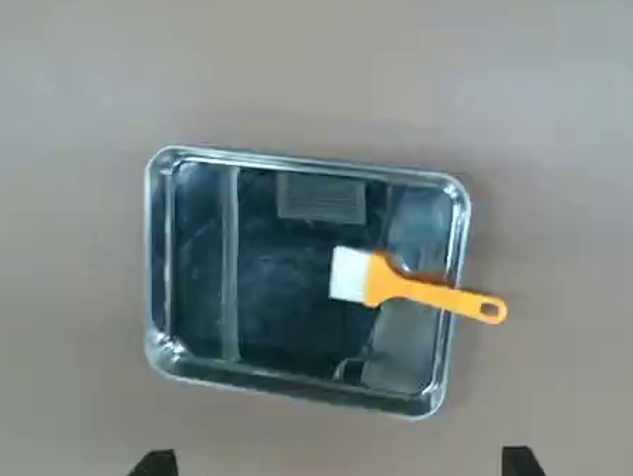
Q: Question for the scene: gripper goes 24 in ahead in its facing direction — is the metal tray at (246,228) still beyond it?
A: No.
Q: Do you know how far the fingertips are from the brush handle?
A: About 12.0 in.
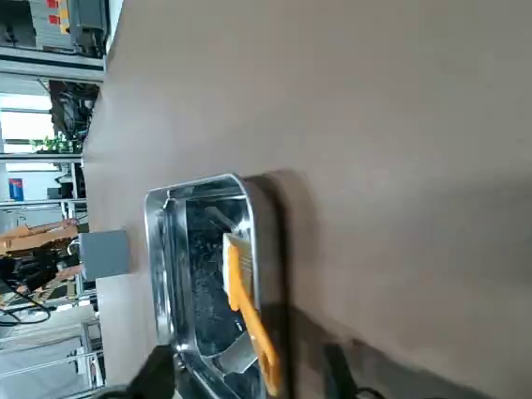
Q: Question for the scene: gripper goes 3.7 in ahead in its facing direction — is the metal tray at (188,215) still beyond it?
A: Yes.
